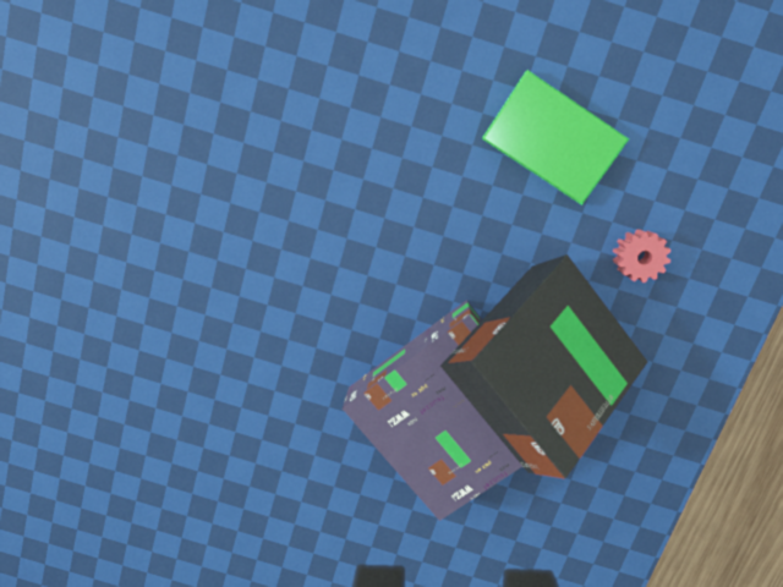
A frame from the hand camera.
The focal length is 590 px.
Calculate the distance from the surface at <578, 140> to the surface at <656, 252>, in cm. 7
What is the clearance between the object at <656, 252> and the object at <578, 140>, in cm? 3
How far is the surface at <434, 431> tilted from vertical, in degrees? 90
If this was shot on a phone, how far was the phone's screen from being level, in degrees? 14
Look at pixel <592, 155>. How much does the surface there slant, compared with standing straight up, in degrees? 90
